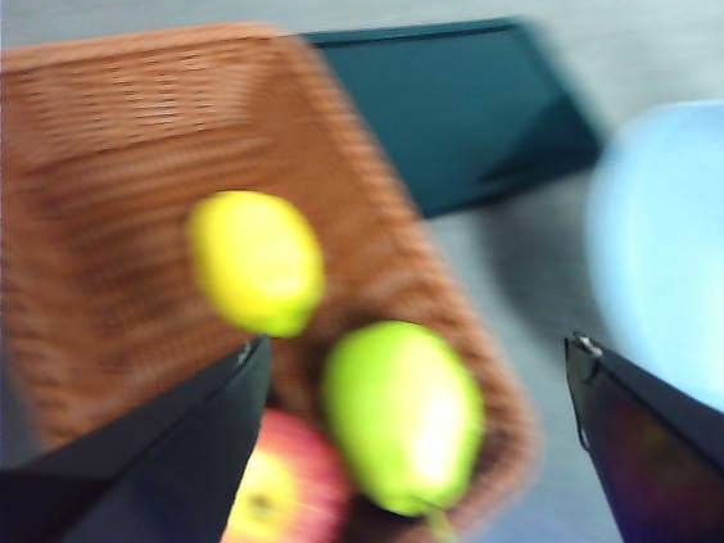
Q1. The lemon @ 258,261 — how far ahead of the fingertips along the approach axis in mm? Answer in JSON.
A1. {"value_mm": 145}

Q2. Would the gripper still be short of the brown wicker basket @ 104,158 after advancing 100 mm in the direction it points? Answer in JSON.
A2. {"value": true}

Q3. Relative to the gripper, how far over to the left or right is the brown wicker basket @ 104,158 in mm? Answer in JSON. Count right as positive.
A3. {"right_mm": -176}

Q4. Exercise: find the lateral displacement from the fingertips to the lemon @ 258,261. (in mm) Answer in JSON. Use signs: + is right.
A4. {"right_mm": -78}

